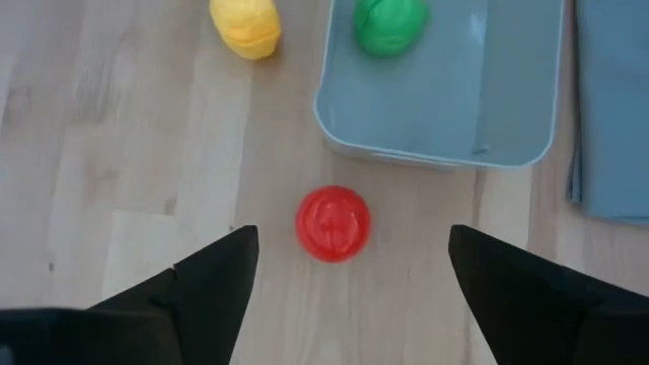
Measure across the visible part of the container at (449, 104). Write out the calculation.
Real size ≈ 15.9 cm
Edge pixels: (320, 83), (557, 83)
Size in the image = 557 − 320 = 237 px
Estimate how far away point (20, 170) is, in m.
0.247
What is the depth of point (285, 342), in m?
0.244
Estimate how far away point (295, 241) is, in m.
0.251
